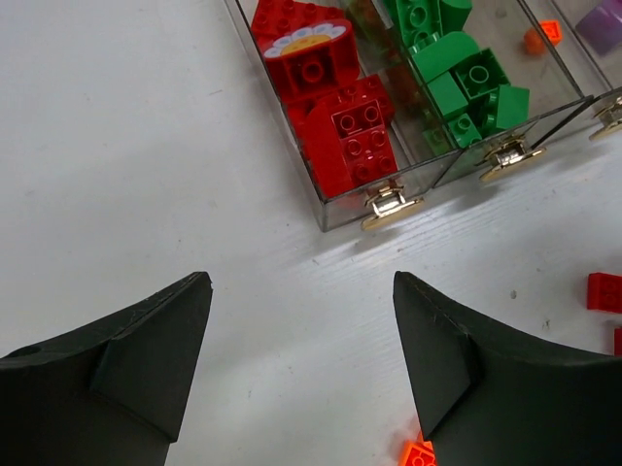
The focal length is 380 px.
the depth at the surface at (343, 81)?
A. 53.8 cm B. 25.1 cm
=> B. 25.1 cm
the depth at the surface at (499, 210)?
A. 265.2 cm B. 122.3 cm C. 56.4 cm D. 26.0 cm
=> D. 26.0 cm
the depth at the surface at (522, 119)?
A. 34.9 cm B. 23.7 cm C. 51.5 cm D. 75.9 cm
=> B. 23.7 cm
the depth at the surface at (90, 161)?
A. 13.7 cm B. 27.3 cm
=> B. 27.3 cm
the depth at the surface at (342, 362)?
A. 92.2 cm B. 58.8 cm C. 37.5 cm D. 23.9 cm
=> D. 23.9 cm
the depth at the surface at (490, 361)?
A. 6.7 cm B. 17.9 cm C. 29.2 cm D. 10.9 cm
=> A. 6.7 cm
